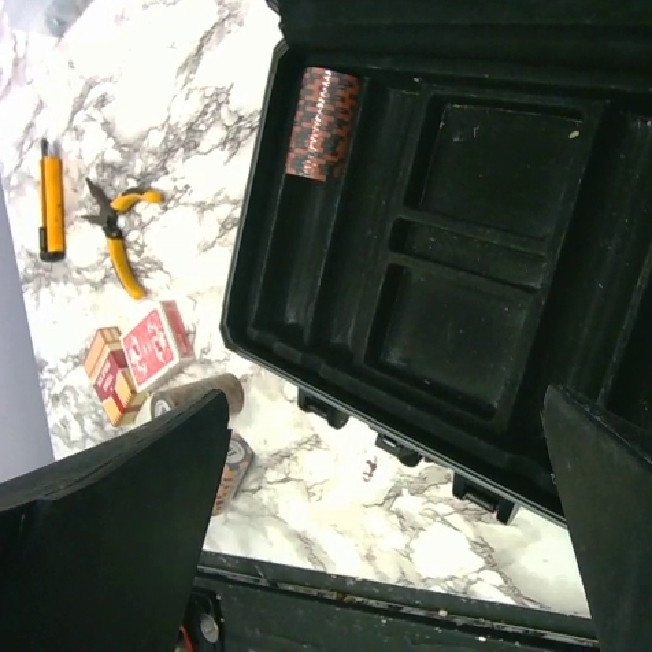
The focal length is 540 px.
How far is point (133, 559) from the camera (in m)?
0.10
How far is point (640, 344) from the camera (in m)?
0.26
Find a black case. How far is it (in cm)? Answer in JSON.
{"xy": [581, 200], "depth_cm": 27.1}
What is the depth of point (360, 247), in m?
0.36
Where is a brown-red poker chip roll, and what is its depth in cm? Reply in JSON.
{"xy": [328, 93], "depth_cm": 33.1}
